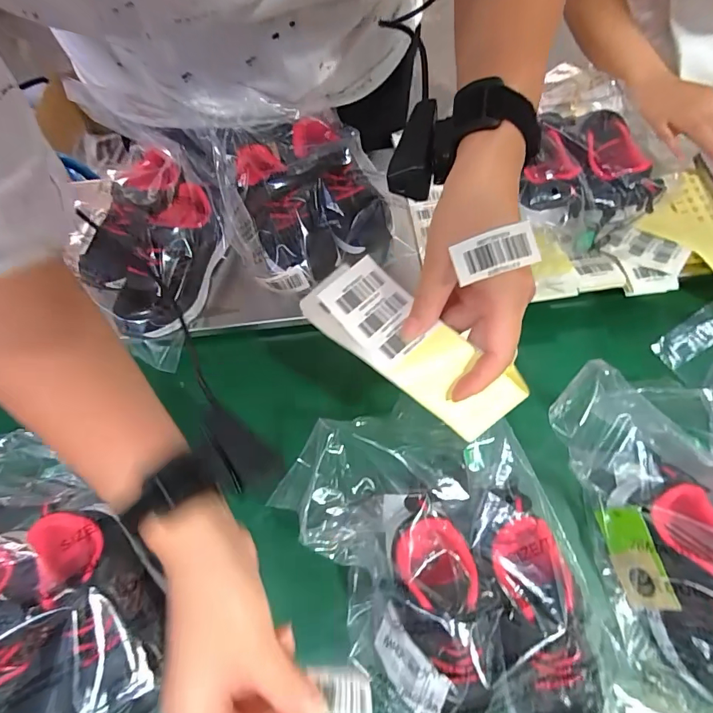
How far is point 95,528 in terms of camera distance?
1.189 feet

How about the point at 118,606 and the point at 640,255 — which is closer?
the point at 118,606

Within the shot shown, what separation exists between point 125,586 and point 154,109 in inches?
18.58

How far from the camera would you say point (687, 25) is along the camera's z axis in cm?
52.7

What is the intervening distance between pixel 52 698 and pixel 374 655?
0.24 m

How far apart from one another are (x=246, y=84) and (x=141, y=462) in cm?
39.5

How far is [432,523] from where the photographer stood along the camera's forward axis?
1.141ft

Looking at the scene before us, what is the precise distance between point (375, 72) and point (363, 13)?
0.262 feet

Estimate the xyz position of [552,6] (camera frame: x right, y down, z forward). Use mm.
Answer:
(127, -227, 279)

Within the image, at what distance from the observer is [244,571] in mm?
254

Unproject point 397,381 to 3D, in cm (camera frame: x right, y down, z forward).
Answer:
(2.8, 1.7, 29.3)

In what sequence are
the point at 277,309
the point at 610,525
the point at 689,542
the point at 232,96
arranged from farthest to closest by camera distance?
the point at 277,309 > the point at 232,96 > the point at 610,525 > the point at 689,542

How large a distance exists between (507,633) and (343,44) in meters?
0.55

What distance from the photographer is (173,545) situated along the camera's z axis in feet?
0.80

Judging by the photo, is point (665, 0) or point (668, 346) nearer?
point (668, 346)

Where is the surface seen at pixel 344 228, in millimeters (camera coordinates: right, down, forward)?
(-13, -140, 471)

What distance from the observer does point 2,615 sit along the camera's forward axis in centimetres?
31.1

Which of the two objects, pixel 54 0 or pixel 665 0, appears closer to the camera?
pixel 54 0

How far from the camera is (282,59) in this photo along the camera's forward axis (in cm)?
41.5

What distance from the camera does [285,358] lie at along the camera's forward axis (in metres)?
0.49

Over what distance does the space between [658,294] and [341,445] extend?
0.39m

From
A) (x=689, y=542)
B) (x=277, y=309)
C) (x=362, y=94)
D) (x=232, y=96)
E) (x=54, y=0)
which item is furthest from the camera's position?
(x=277, y=309)

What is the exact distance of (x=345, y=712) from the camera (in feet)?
0.81
